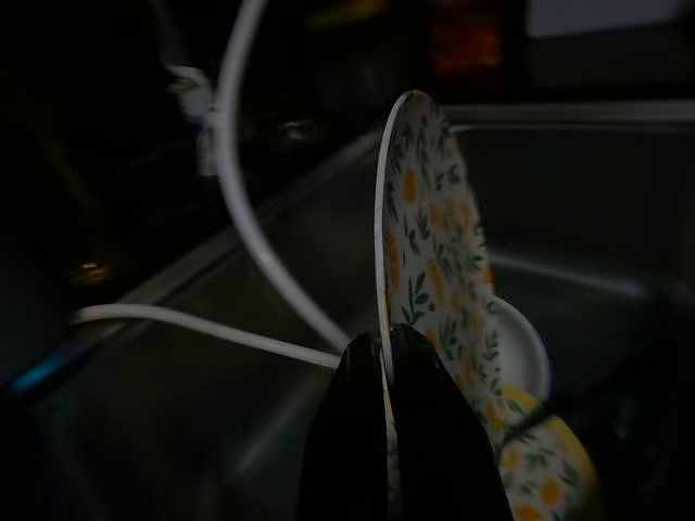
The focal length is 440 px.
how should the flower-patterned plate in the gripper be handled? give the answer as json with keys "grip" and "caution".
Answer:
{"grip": "hold it firmly by the rim without squeezing too hard", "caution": "lift it slowly so it doesn't knock the other dishes"}
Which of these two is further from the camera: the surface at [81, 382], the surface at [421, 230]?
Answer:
The surface at [81, 382].
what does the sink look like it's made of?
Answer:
metal, probably stainless steel
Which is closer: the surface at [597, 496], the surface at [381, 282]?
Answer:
The surface at [381, 282].
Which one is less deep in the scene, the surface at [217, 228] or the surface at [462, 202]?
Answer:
The surface at [462, 202].
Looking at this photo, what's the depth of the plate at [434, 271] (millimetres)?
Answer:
180 millimeters.
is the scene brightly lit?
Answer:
no, it's quite dark
